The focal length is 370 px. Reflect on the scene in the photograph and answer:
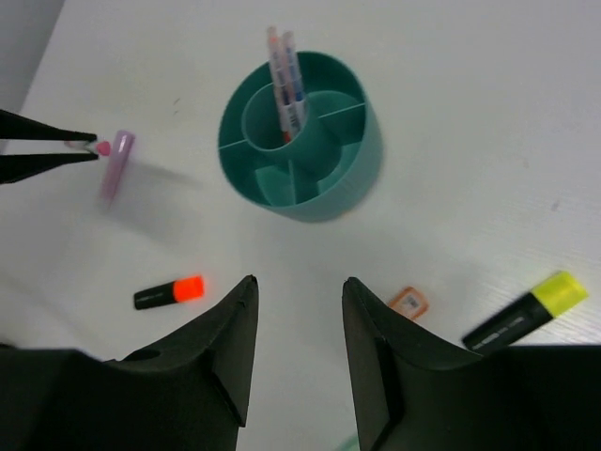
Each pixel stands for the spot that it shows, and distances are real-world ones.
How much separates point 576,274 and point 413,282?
13.5cm

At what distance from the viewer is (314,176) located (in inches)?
14.38

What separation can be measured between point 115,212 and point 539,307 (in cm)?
52.4

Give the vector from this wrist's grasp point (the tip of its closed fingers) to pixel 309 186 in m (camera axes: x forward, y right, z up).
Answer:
(0.205, 0.005, 0.063)

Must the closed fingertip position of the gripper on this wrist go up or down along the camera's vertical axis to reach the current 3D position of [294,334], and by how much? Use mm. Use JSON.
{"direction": "down", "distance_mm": 91}

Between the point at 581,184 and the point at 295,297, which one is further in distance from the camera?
the point at 295,297

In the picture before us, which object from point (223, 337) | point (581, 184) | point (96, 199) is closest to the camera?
point (223, 337)

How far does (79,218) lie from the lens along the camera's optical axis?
553 mm

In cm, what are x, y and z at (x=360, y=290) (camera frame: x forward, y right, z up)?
(12.4, 1.8, -2.0)

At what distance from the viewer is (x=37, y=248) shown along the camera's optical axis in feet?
1.90

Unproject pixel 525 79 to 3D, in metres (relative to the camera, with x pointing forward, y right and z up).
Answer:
(0.349, 0.208, 0.144)

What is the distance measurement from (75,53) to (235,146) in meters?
0.47

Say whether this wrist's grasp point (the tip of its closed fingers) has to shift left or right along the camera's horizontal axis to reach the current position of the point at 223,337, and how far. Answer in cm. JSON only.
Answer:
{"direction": "left", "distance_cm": 1.7}

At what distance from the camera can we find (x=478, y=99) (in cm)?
36.2

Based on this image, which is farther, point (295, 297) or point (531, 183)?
point (295, 297)

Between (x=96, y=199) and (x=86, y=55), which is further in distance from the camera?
(x=86, y=55)

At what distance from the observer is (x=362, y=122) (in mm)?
332

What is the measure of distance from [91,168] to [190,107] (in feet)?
0.63

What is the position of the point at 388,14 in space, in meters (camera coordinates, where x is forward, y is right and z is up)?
(0.414, 0.091, 0.244)

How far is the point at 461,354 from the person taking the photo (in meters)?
0.07

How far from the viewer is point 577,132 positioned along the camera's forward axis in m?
0.33

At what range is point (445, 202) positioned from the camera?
35.9cm

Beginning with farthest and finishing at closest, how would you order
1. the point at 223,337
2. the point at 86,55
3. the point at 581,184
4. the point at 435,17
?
the point at 86,55, the point at 435,17, the point at 581,184, the point at 223,337

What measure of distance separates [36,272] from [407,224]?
1.856 feet

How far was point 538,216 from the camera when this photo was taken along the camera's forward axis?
1.074ft

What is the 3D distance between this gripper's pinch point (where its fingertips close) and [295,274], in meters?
0.26

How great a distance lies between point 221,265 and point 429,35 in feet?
1.14
